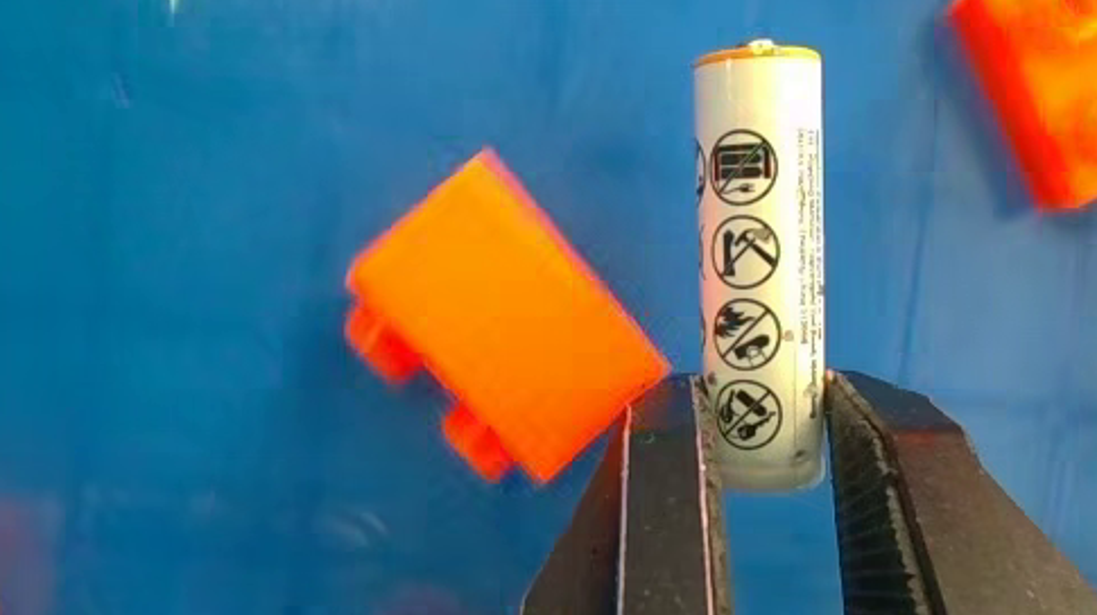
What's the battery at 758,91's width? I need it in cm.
1.3 cm
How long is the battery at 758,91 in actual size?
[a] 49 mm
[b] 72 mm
[a] 49 mm
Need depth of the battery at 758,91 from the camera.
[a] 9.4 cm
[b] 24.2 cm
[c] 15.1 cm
[a] 9.4 cm
